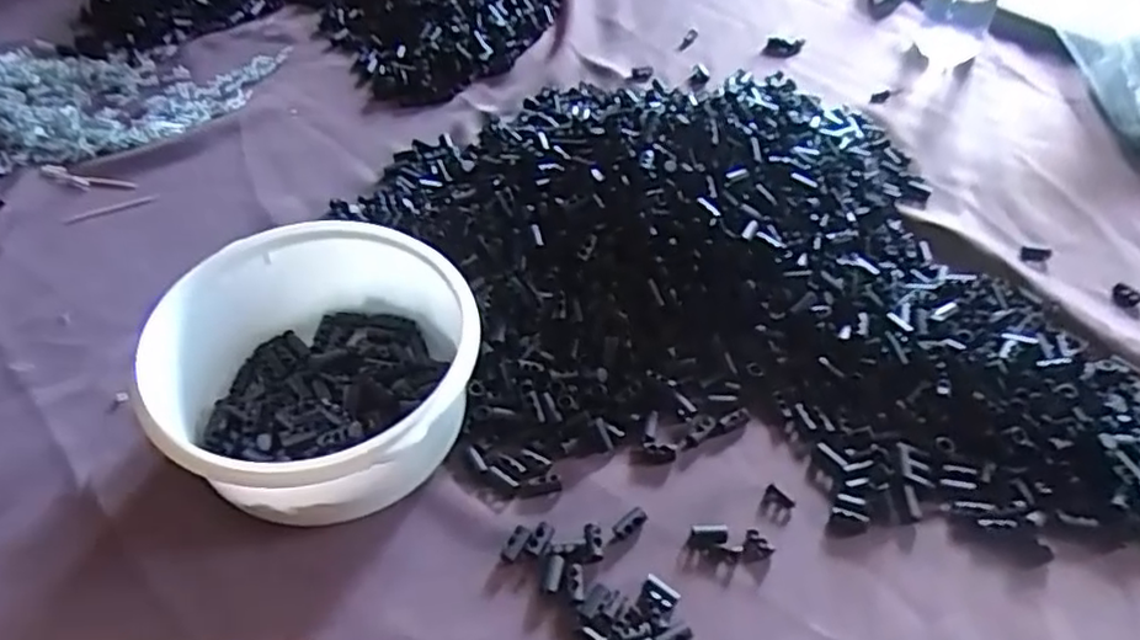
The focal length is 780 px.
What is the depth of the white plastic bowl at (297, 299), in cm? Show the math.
Edges: (133, 366), (475, 366)
Real size ≈ 18.3 cm
Size in pixels = 475 - 133 = 342 px
Distance from the camera = focal length × real size / size in pixels = 780 × 18.3 / 342 = 41.7 cm
